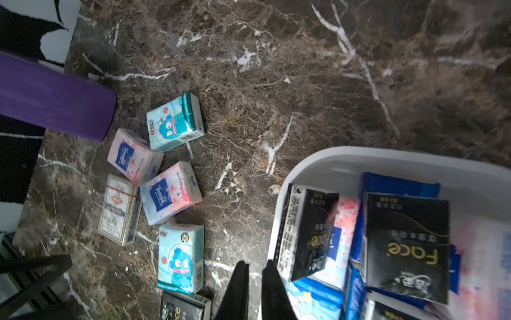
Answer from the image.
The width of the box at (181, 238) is 5.5 centimeters.
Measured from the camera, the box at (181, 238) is 21.5 centimeters away.
